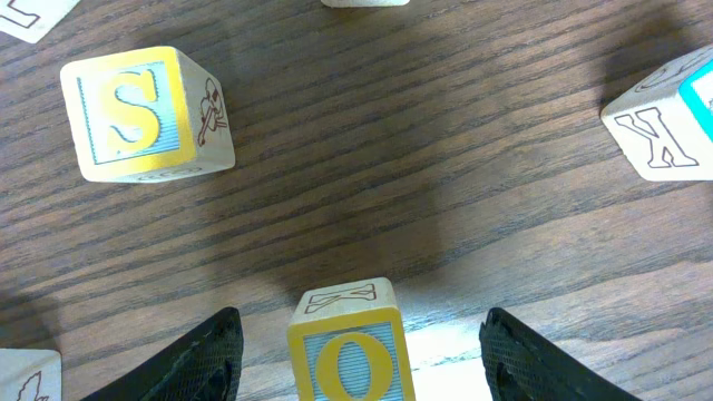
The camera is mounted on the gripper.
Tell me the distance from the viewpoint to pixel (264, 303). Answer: Maybe 12.2 cm.
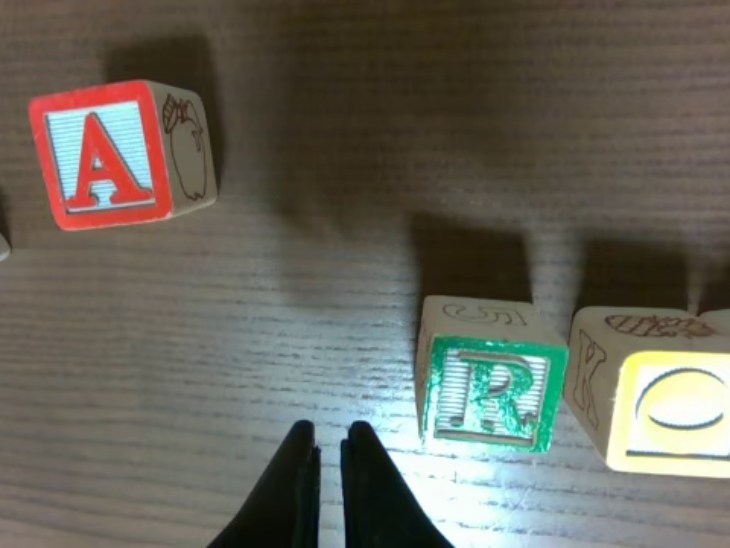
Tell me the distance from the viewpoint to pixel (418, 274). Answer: Maybe 13.9 cm.
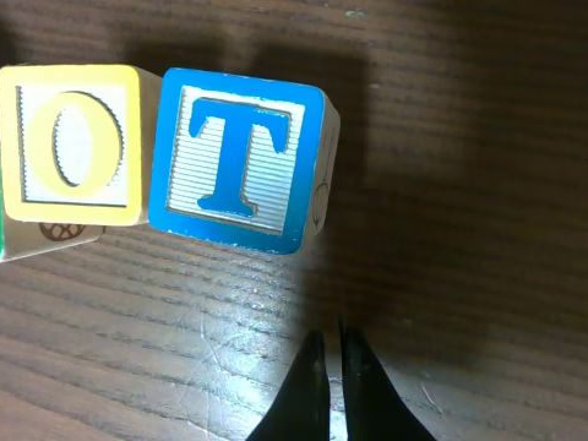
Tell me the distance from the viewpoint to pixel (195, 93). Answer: Maybe 7.2 cm.
